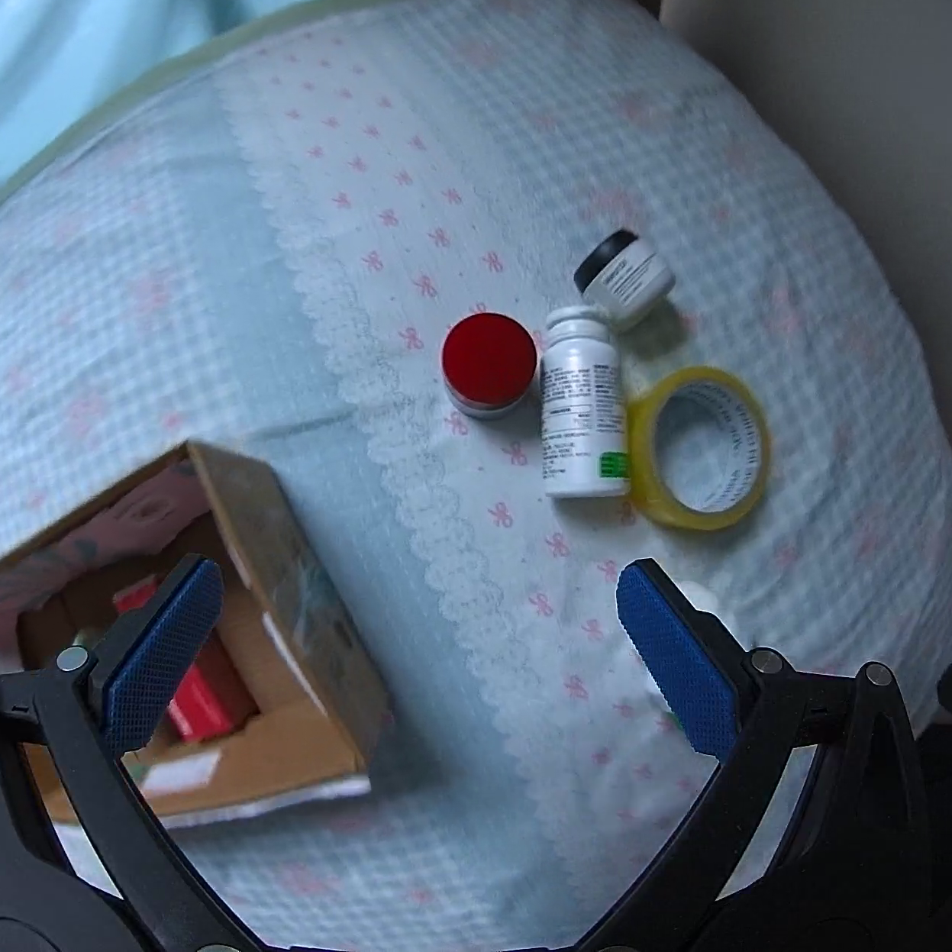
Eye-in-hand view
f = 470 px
Query: Tell me the width of the red-lidded jar seen at (490, 359) in the real world. Use cm.
Result: 4.8
Query: If you stretched a string from the open cardboard box seen at (299, 571) straight to the black-lidded cream jar seen at (625, 278), how long would it be in cm?
Result: 22.8
Query: How far do you reckon the white pill bottle seen at (581, 418) is from the red packet seen at (199, 704) in cm?
Result: 25.3
